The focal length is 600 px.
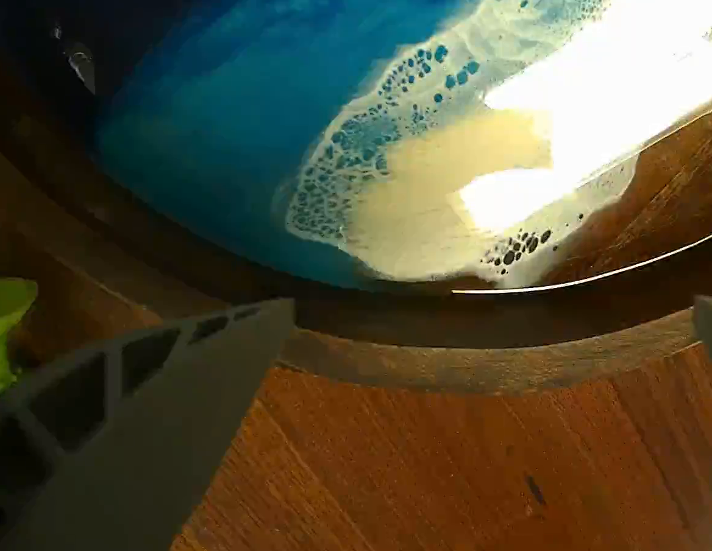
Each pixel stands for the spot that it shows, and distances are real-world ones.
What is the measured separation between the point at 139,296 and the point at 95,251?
0.059 ft

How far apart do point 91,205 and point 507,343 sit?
138 millimetres

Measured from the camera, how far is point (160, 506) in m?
0.088

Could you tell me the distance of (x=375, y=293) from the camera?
219 mm

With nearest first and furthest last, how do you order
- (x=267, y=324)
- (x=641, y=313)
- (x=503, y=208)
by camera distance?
(x=267, y=324)
(x=641, y=313)
(x=503, y=208)

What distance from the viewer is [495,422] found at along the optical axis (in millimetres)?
249

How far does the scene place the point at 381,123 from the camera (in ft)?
0.653

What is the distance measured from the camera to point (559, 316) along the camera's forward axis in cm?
19.7

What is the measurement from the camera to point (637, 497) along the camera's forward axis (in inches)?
10.13

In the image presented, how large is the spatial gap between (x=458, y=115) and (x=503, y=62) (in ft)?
0.079

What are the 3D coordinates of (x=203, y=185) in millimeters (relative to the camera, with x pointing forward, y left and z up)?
(214, 54, 30)

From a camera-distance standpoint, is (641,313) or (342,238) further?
(342,238)

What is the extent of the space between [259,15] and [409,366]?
0.403ft

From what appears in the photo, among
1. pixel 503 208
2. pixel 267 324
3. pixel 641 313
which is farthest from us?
pixel 503 208

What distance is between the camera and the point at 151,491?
85 mm

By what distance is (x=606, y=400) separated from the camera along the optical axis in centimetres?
24.1

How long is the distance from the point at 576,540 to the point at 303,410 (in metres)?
0.137

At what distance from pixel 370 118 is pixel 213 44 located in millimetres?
57

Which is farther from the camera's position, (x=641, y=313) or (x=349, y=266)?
(x=349, y=266)

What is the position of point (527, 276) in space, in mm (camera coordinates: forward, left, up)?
(213, -60, -2)

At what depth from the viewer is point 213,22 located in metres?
0.194

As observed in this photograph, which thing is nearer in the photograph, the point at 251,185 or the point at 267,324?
the point at 267,324

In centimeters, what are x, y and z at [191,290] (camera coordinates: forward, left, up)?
(18.7, 4.8, -0.5)
